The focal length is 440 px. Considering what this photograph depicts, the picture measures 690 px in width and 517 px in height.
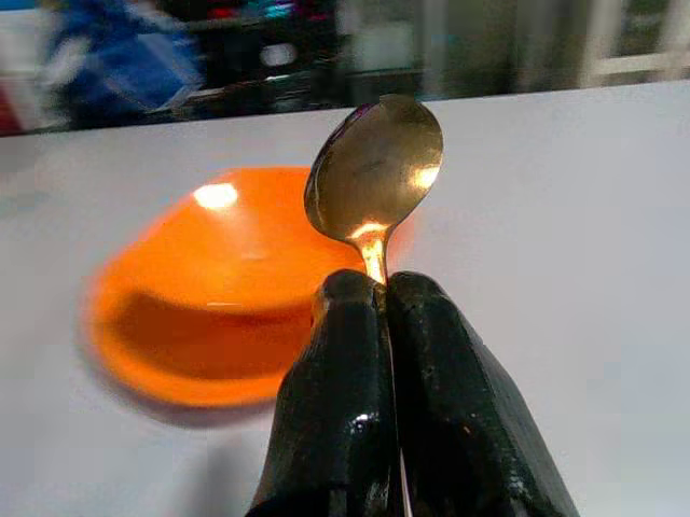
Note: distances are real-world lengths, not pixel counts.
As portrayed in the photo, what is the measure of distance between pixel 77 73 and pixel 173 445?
89.6cm

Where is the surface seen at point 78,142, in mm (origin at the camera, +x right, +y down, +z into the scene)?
(-475, -200, 775)

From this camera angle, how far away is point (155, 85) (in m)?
0.875

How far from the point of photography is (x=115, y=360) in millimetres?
264

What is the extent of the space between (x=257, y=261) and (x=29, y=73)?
827mm

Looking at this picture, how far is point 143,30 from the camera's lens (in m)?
0.883

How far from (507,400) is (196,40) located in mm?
1165

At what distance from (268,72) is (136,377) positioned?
912mm

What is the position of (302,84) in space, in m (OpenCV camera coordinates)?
(-0.101, -0.395, 1.014)

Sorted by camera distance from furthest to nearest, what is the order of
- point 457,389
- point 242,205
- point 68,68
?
point 68,68
point 242,205
point 457,389

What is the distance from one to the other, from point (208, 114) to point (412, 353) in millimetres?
978

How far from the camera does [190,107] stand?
35.57 inches

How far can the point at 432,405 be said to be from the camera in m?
0.060

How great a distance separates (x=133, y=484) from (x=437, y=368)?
0.200 m

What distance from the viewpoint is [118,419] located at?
23.5 cm

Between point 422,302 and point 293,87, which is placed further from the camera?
point 293,87

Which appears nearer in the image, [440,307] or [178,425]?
[440,307]

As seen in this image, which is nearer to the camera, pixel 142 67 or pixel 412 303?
pixel 412 303

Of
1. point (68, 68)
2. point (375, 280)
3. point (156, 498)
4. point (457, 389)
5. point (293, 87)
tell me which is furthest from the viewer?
point (293, 87)

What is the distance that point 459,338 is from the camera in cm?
6.9

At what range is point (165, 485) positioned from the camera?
0.659 feet

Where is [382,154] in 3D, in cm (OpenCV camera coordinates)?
(1.0, -2.8, 12.2)

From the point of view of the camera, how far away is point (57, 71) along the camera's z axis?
0.840m
